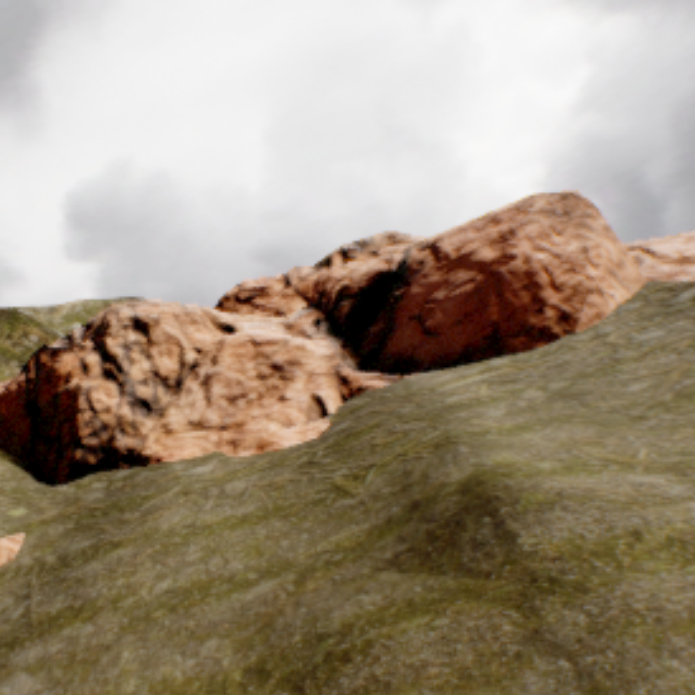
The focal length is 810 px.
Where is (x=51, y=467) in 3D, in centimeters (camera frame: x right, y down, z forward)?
(-996, 406, 2573)

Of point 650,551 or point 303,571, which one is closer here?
point 650,551

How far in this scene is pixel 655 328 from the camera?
22.5m

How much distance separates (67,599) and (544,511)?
29.8ft

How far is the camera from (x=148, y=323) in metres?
30.7

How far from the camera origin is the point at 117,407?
1059 inches

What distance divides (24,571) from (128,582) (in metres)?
3.98

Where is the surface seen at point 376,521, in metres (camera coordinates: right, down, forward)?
(0.45, 3.20, 14.83)

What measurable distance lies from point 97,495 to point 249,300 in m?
32.4

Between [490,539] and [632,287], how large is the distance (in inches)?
713

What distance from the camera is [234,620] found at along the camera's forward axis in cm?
1281

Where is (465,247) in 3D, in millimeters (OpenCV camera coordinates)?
(3680, -3207, 29539)

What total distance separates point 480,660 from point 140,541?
9.90 meters

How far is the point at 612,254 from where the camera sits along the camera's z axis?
28.5 metres

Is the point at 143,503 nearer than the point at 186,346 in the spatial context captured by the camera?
Yes

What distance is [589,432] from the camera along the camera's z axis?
1627 centimetres

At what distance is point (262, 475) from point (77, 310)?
36601 millimetres

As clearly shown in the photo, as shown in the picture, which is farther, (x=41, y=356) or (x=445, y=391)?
(x=41, y=356)

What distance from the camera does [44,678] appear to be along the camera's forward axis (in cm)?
1210

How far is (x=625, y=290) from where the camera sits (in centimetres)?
2773

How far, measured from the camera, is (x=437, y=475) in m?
15.2

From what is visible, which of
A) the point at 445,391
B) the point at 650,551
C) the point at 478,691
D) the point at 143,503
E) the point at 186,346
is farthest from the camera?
the point at 186,346

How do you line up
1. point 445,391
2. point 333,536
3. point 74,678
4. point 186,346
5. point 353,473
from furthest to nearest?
point 186,346 → point 445,391 → point 353,473 → point 333,536 → point 74,678
